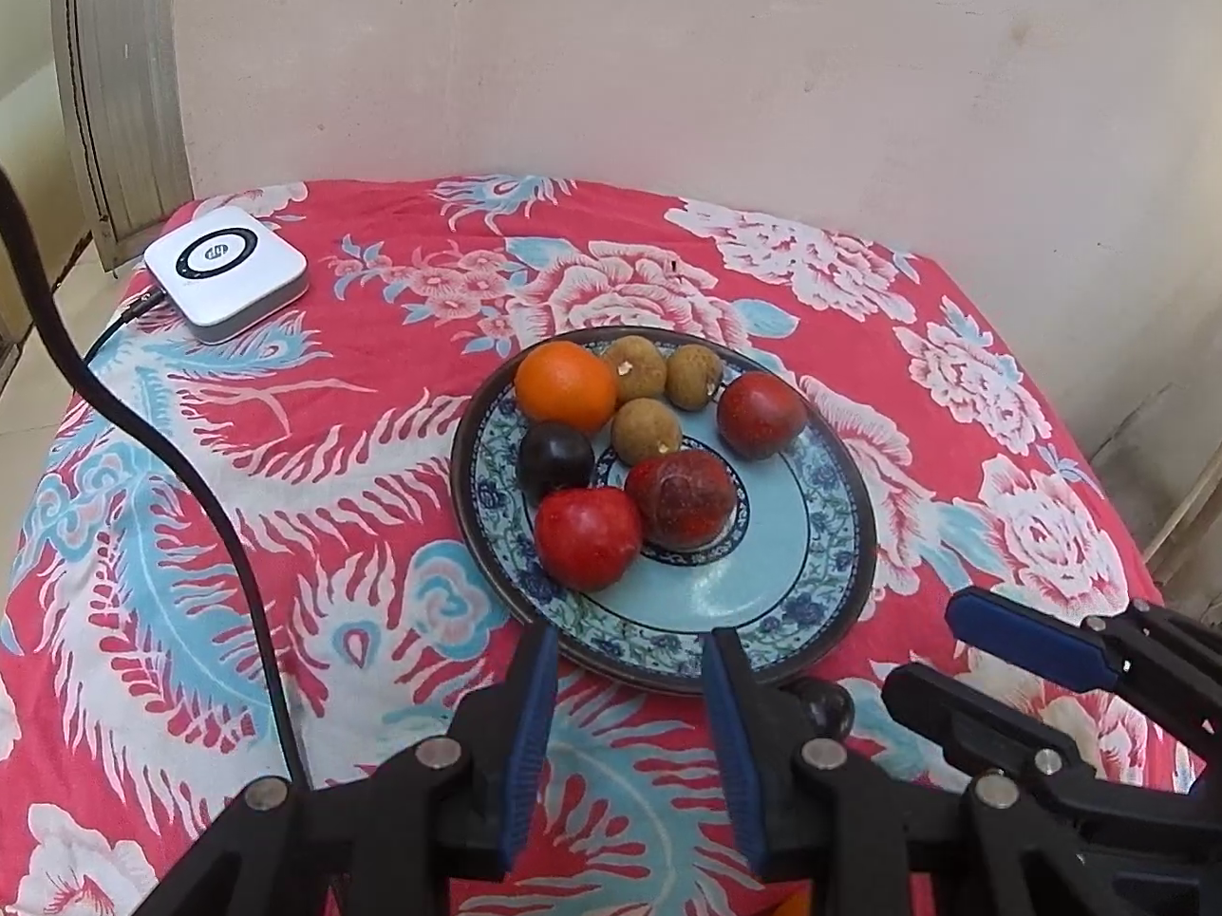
Operator: Answer down or up: on screen, which way is the orange near (562, 382) from the smooth red fruit near (589, 535)?
Robot: Up
Operator: Hey, the place where the smooth red fruit near (589, 535) is: how would the blue-patterned plate near (789, 570) have to move to get there, in the camera's left/right, up/down and forward/back? No need to be exact.
Robot: Left 7 cm, up 2 cm, back 4 cm
Operator: Is the smooth red fruit near (589, 535) wider than what fits between fingers that open to 7 cm? (yes/no)
Robot: No
Operator: Moving the blue-patterned plate near (789, 570) horizontally to reach the orange near (562, 382): right or left?
Robot: Left
